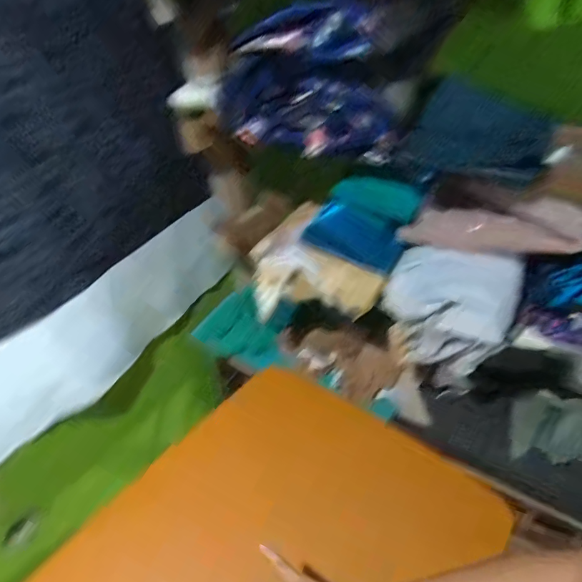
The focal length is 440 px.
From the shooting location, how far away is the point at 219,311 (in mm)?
1082

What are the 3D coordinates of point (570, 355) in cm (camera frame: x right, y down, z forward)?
(38.8, 9.0, 61.2)

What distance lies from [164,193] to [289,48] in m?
0.445

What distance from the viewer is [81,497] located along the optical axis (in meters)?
1.066

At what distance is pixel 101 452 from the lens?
1096 mm

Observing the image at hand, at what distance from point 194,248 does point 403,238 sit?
586mm

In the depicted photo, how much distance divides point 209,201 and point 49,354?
526mm

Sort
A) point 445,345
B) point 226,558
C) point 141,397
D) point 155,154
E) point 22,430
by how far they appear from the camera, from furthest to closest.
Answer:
1. point 141,397
2. point 22,430
3. point 155,154
4. point 226,558
5. point 445,345

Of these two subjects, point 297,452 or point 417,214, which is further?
point 297,452

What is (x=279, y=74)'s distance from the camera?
2.024 ft

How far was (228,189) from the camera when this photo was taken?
0.969 meters

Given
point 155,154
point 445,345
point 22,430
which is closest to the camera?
point 445,345

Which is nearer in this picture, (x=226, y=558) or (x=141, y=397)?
(x=226, y=558)

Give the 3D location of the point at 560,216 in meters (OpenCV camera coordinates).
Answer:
(0.364, -0.100, 0.593)

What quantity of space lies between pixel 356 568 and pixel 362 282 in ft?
1.573

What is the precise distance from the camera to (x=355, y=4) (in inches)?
22.47

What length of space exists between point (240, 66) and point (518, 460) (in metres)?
0.780

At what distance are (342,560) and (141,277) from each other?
0.765m

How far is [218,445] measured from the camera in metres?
0.790

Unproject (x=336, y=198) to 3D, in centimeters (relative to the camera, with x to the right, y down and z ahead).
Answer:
(7.1, -14.5, 68.9)

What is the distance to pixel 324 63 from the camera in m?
0.583

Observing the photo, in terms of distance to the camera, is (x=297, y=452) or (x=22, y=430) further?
(x=22, y=430)

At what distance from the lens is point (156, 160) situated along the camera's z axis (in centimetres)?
88.3
